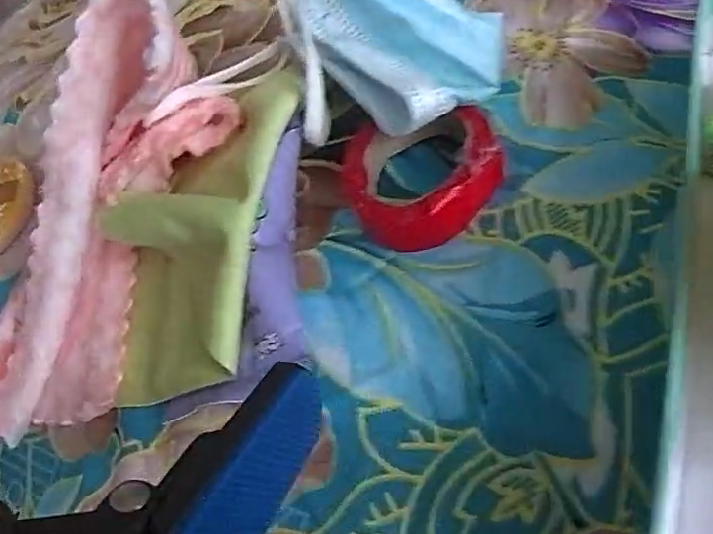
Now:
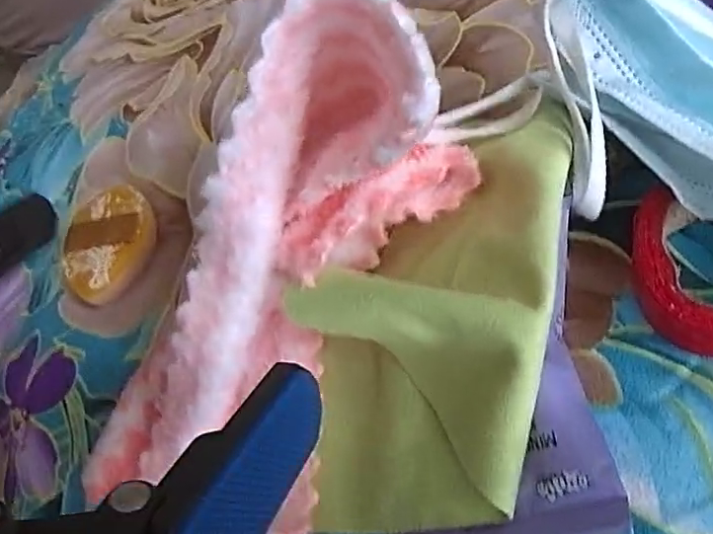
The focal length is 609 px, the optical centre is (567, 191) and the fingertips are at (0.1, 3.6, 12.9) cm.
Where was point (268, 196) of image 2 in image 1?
[87, 141]
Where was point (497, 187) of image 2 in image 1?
[248, 125]
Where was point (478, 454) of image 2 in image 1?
[208, 323]
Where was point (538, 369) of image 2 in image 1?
[245, 250]
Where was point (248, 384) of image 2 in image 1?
[81, 290]
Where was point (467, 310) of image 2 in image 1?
[203, 210]
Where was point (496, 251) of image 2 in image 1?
[231, 168]
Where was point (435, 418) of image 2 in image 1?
[191, 301]
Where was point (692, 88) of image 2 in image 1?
[398, 34]
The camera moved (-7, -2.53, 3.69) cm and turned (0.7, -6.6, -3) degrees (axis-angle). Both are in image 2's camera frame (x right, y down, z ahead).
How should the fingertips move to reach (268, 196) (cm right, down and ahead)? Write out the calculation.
Same point in image 1: (87, 141)
Lens distortion: too large to triangulate
Depth by eye ~ 14.8 cm
Right of the camera ~ -7.9 cm
Down from the camera ~ 0.1 cm
From the fingertips = (right, down, depth) - fingertips = (-7.9, 0.1, 14.8) - (0.1, 3.6, 12.9) = (-8.0, -3.5, 1.9) cm
Is that point where the fingertips would close? no
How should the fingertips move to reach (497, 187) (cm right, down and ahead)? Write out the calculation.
Same point in image 1: (248, 125)
Lens distortion: too large to triangulate
Depth by eye ~ 16.8 cm
Right of the camera = (x - centre x) * depth / focal length = (497 - 567) * 16.8 / 609 = -1.9 cm
Down from the camera = (y - centre y) * depth / focal length = (187 - 191) * 16.8 / 609 = -0.1 cm
From the fingertips = (right, down, depth) - fingertips = (-1.9, -0.1, 16.8) - (0.1, 3.6, 12.9) = (-2.0, -3.7, 3.9) cm
Is that point where the fingertips would close? no
